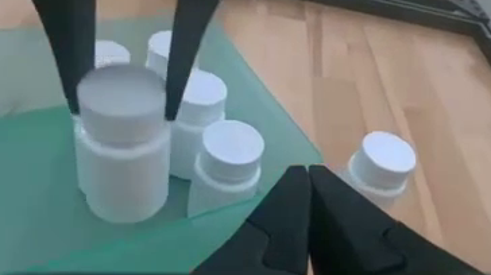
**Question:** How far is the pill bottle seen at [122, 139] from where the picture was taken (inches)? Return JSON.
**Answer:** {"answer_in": 7.2}

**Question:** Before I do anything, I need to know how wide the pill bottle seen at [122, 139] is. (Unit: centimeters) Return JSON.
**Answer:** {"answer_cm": 4.0}

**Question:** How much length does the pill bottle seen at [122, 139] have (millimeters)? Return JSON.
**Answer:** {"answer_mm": 75}

